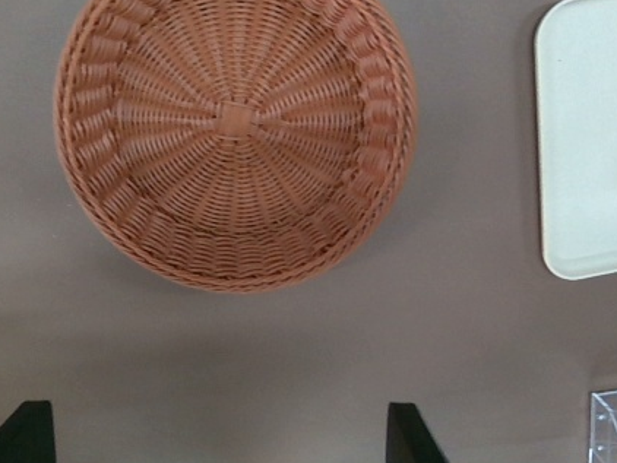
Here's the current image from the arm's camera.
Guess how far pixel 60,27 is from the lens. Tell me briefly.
Close to 46.6 cm.
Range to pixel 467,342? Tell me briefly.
Close to 60.4 cm.
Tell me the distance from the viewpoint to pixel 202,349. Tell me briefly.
I'd say 58.1 cm.
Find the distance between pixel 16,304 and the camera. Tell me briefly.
About 54.6 cm from the camera.
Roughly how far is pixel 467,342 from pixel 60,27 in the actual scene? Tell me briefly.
Straight line: 49.4 cm.
